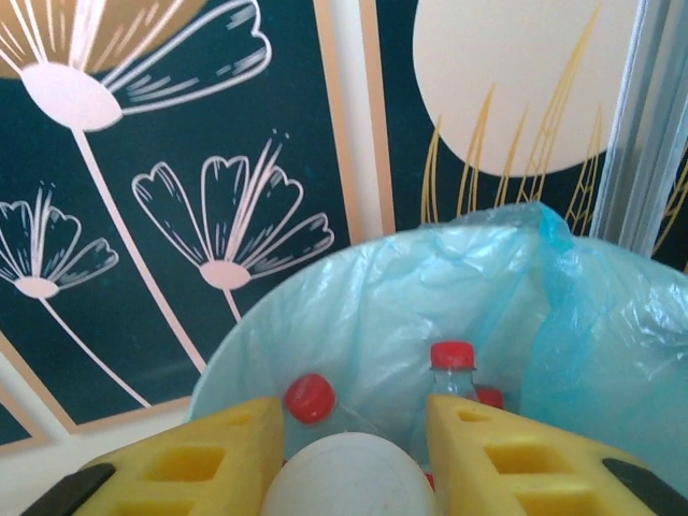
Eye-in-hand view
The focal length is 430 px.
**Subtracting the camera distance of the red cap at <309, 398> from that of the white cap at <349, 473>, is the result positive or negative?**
negative

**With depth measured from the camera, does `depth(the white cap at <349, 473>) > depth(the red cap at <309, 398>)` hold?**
no

